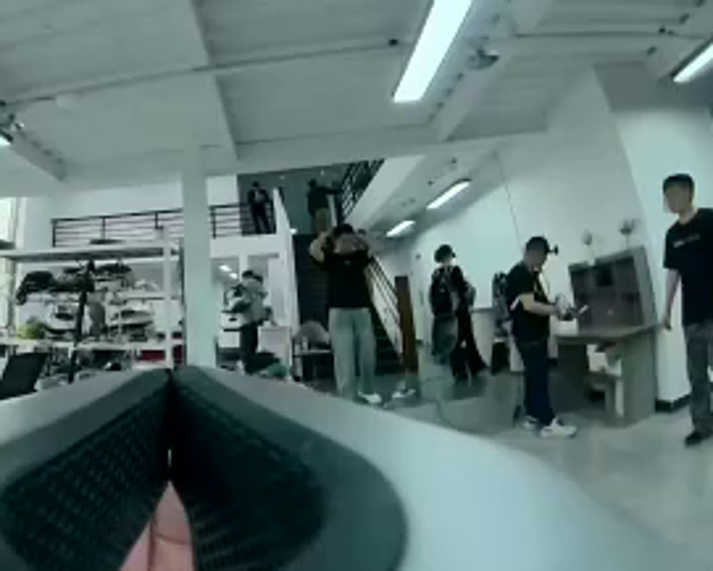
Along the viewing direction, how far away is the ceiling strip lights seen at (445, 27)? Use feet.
5.7
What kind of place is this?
It is a large indoor workspace with white walls, shelving and a staircase to an upper level.
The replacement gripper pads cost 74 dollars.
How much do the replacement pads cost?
74 dollars
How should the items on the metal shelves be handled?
Lift them out one at a time
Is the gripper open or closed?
The gripper looks closed, with its dark textured pads meeting at one end.
